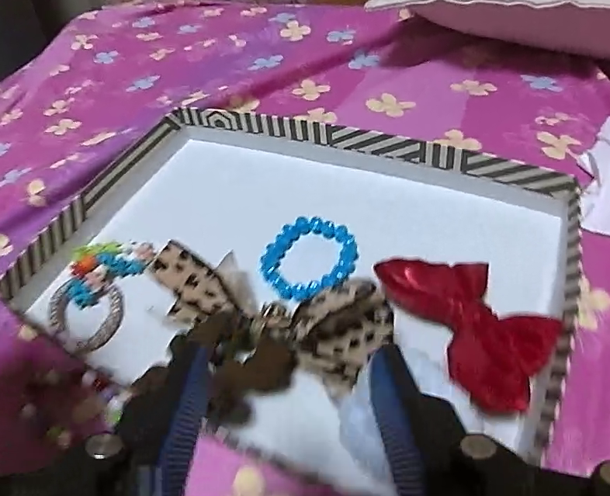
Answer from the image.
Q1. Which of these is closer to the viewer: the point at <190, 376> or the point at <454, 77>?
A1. The point at <190, 376> is closest.

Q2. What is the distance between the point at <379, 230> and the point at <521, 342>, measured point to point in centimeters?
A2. That's roughly 12.6 cm.

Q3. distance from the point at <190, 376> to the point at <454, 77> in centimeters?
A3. Around 44.2 cm, point to point.

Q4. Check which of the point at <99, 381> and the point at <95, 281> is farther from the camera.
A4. The point at <95, 281> is further away.

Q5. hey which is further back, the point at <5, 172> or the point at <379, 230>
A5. I'd go with the point at <5, 172>.

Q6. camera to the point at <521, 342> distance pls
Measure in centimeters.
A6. It's 21.7 cm away.

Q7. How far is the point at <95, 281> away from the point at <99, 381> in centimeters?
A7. roughly 7.2 cm

